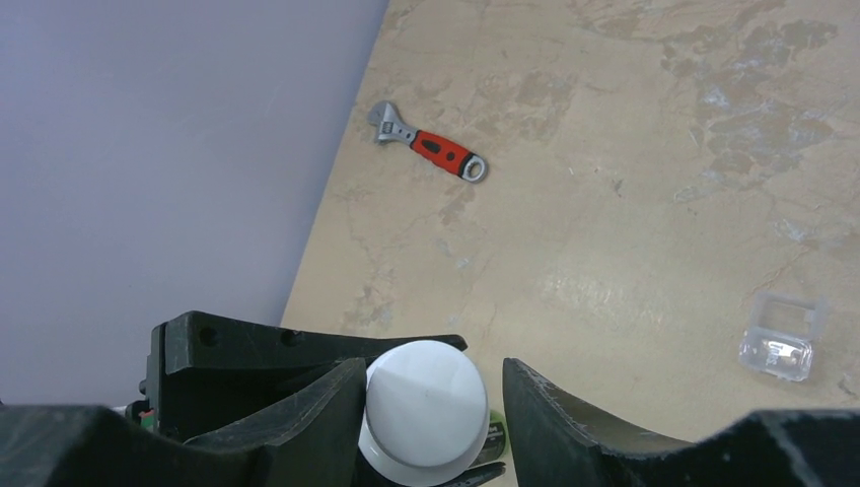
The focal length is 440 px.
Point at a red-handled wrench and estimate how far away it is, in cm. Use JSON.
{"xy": [437, 147], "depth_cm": 57.3}
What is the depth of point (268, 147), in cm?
67.9
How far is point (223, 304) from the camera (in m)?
0.691
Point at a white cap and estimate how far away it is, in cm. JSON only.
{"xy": [425, 423], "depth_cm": 13.6}
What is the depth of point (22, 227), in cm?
50.3
